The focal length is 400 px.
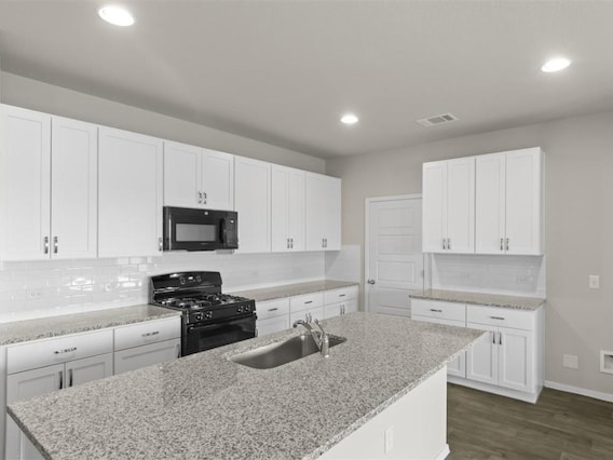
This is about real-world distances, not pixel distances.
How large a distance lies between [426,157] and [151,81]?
10.5ft

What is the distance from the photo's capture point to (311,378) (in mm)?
1700

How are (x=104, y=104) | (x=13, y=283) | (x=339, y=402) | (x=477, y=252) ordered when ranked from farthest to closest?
(x=477, y=252), (x=104, y=104), (x=13, y=283), (x=339, y=402)

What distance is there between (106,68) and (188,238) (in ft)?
4.90

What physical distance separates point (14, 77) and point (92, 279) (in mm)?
1597

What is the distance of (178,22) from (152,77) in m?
0.85

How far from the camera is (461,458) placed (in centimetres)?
266

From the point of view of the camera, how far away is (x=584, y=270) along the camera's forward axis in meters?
3.71

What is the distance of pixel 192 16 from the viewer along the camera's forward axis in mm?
2147

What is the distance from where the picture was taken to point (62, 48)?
2524 millimetres

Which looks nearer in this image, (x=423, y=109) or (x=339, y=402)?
(x=339, y=402)

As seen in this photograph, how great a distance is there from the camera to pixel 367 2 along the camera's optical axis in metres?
1.99

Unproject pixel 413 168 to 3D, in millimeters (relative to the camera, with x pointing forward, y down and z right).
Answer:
(4934, -762, 1346)

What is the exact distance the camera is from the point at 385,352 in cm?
207

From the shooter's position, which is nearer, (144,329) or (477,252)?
(144,329)

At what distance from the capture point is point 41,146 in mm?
2778

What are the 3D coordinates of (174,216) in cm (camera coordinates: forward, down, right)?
(351, -12, -115)

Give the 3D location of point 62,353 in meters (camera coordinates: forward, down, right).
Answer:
(2.64, 0.80, -1.59)

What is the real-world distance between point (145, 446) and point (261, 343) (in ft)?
3.63

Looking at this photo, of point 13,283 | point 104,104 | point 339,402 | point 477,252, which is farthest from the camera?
point 477,252

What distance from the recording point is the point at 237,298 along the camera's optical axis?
12.4 feet

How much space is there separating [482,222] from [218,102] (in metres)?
2.83

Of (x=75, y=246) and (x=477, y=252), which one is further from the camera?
(x=477, y=252)
